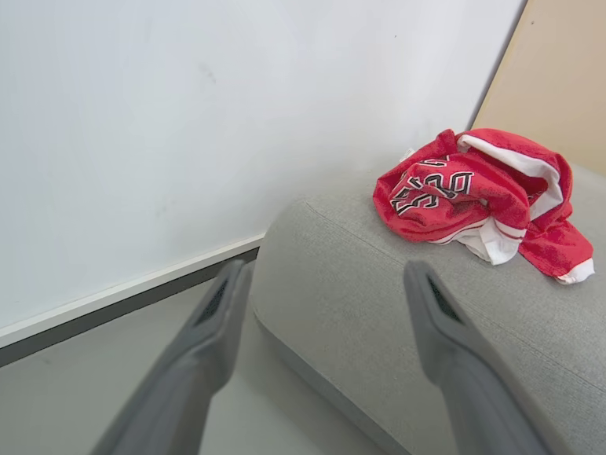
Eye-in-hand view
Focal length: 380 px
Which would the camera see as farther away: the surface at (257, 436) or the white wall at (49, 100)? Reply in plain English.
The surface at (257, 436) is the more distant one.
Camera distance of the surface at (172, 190), in metres? Reply in plain English.
0.677 metres.
Compute the depth of the surface at (41, 413) in camera coordinates. In metres, please. Reply in plain English.
Somewhere near 0.535 metres.
Which has more distance from the camera: the surface at (498, 76) or the surface at (344, 388)? Reply in plain English.
Farther: the surface at (498, 76)
Which has more distance from the camera: the surface at (263, 174) or the surface at (4, 225)? Reply in plain English.
The surface at (263, 174).
